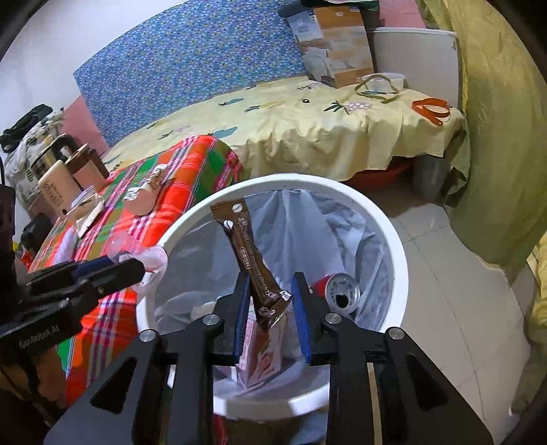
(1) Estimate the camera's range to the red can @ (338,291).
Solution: Close to 21.3 cm.
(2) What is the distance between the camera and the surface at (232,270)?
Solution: It's about 28.0 cm away.
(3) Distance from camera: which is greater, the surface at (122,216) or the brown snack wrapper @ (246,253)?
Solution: The surface at (122,216) sits farther back.
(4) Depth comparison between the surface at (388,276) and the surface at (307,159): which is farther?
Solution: The surface at (307,159) is farther.
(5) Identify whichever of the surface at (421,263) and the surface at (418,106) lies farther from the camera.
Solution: The surface at (421,263) is the farther one.
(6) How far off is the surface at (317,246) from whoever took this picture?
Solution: Somewhere near 26.5 cm.
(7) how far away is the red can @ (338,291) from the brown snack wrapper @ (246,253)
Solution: It comes to 13.8 cm.
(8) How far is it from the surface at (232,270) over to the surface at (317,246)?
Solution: approx 11.7 cm
